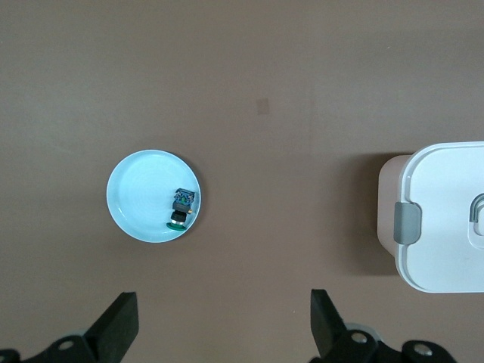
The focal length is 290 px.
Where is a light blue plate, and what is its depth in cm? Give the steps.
Position in the image: (144, 183)
Edges: (107, 196), (200, 196)
Apparent span = 200 - 107 = 93 px
Real span ≈ 18.6 cm
Depth = focal length × real span / apparent span = 290 × 18.6 / 93 = 58.0 cm
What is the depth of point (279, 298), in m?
0.622
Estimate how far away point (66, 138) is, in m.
0.578
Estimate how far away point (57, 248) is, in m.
0.609
